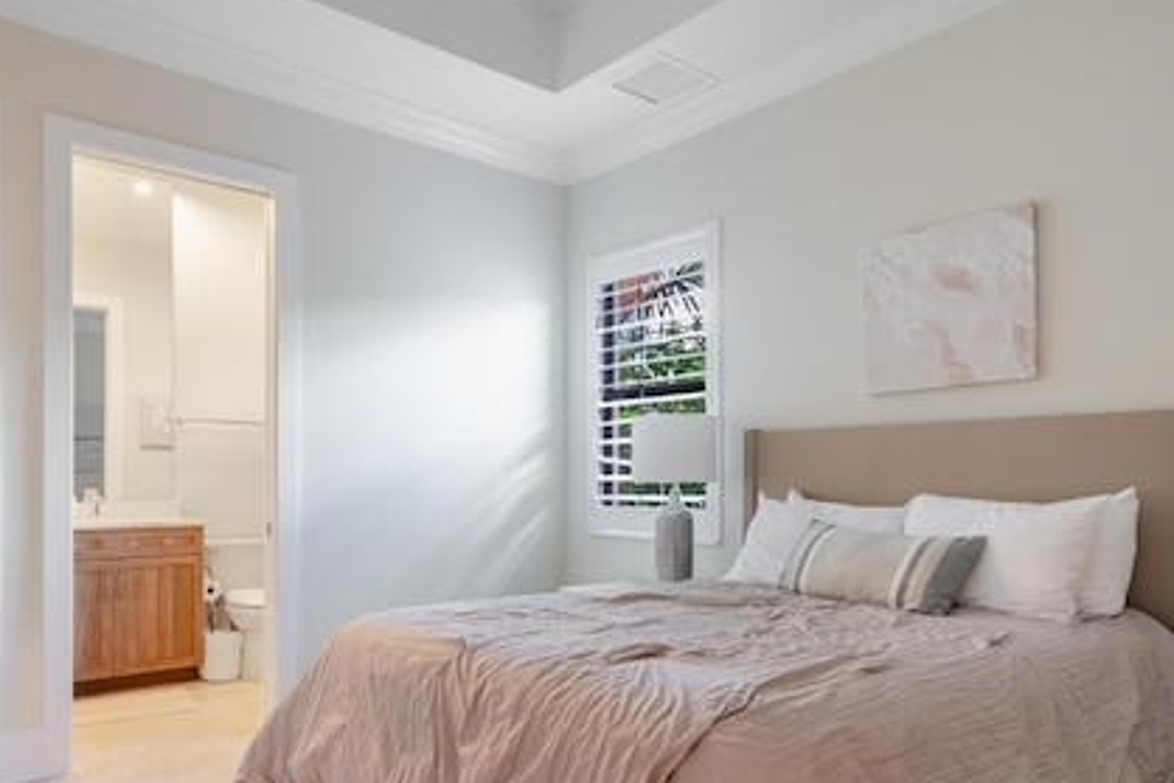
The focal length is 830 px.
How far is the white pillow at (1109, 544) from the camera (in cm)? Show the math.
Edge pixels: (1129, 486), (1098, 617)
True size ≈ 39.5 cm
Apparent size = sqrt((1129 - 1098)^2 + (617 - 486)^2) = 135 px
Distance from the camera = focal length * true size / apparent size = 830 * 39.5 / 135 = 242.9 cm
